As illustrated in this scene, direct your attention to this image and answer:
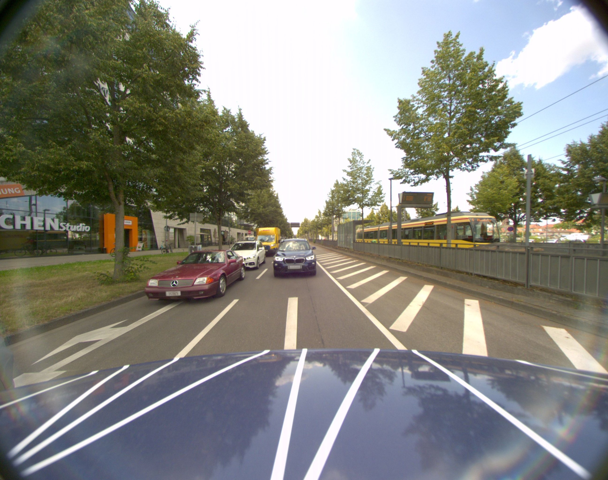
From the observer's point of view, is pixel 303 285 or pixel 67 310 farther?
pixel 303 285

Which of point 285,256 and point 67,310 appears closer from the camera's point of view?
point 67,310

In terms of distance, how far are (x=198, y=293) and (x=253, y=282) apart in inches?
139

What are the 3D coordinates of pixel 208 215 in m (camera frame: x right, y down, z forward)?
(-8.62, -2.41, 18.98)

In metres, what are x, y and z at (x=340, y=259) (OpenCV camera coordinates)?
(2.73, 1.33, 16.34)

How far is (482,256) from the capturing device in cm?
587

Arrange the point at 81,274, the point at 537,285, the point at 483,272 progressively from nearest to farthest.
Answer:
the point at 537,285, the point at 483,272, the point at 81,274

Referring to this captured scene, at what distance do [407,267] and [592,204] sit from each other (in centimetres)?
1137

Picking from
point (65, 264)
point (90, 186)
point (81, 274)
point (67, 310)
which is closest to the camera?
point (67, 310)

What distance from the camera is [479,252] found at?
20.8 feet

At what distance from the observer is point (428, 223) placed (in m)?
19.0

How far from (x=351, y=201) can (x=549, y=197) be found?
980 inches

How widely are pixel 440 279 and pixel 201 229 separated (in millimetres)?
44505

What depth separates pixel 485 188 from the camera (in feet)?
58.7

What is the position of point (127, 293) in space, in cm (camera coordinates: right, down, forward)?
(-541, 156, 651)

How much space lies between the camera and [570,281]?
3993 millimetres

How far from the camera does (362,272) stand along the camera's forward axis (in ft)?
33.5

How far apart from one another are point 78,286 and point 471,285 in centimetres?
1254

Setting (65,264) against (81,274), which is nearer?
(81,274)

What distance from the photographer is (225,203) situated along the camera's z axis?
16.8m

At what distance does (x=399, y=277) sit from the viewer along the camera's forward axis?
876 cm

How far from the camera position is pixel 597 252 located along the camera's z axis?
12.5m

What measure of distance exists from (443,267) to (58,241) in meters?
55.5
